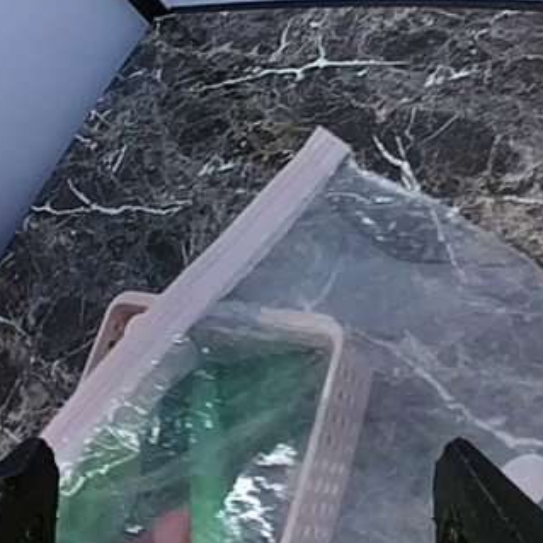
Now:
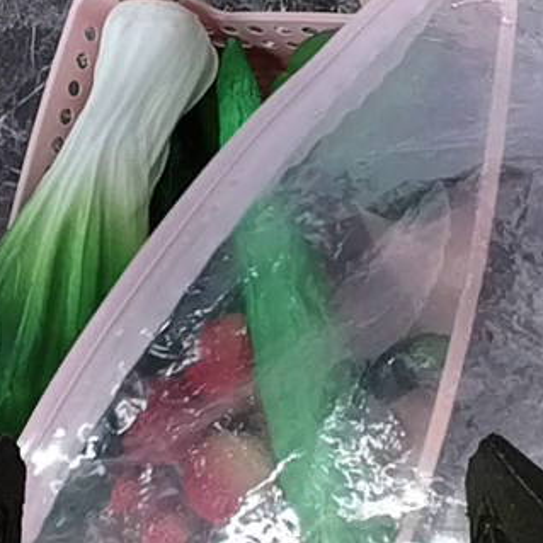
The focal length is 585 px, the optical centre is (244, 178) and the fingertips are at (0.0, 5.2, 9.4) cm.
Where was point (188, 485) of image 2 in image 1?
out of view
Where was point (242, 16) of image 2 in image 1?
[213, 328]
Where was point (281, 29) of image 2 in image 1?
[237, 337]
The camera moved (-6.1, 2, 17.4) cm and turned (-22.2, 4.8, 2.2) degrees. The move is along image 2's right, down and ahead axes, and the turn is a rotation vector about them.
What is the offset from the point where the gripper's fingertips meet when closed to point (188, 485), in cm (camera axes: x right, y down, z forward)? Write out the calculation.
Match in image 1: out of view, so can't triangulate
Depth ≈ 19.0 cm
Right of the camera ≈ -2.0 cm
Down from the camera ≈ 11.1 cm
From the fingertips = (right, down, depth) - fingertips = (-2.0, 11.1, 19.0) - (0.0, 5.2, 9.4) = (-2.0, 5.9, 9.6) cm
Between the fingers? no
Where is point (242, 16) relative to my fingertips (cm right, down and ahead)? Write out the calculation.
Match in image 1: (213, 328)
Lens distortion: too large to triangulate
Depth ≈ 26.7 cm
Right of the camera ≈ -0.1 cm
Down from the camera ≈ -7.6 cm
From the fingertips = (right, down, depth) - fingertips = (-0.1, -7.6, 26.7) - (0.0, 5.2, 9.4) = (-0.1, -12.8, 17.3) cm
Between the fingers? no
